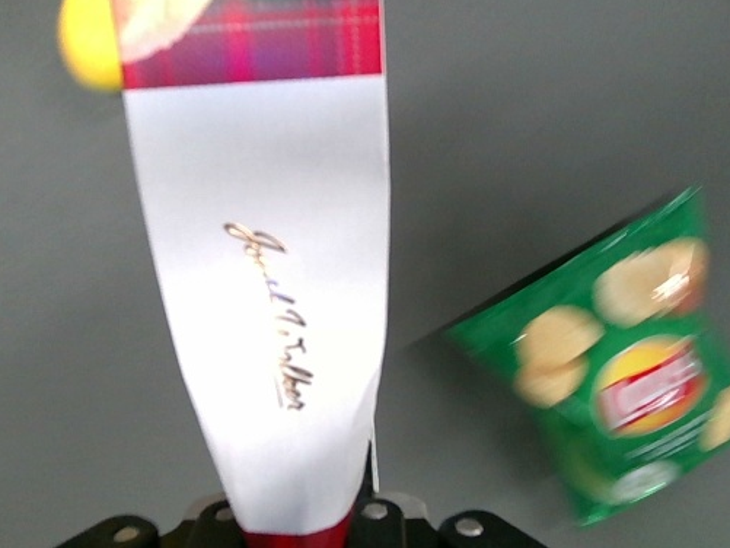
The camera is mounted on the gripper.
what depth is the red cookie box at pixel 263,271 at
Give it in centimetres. It's about 9.0 cm away.
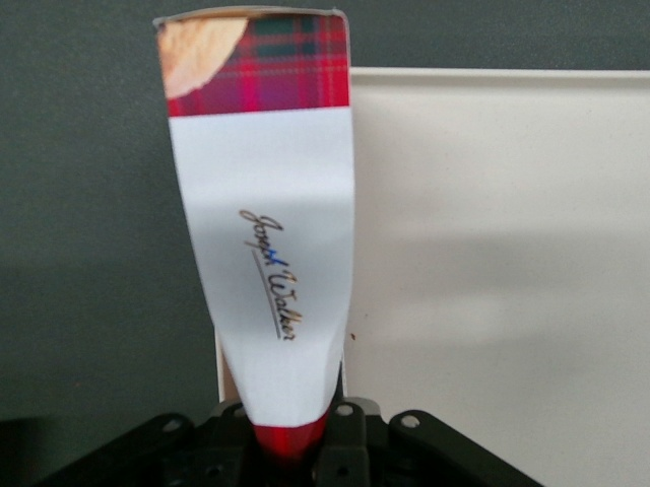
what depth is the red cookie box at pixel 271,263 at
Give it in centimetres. It's about 9.6 cm away.
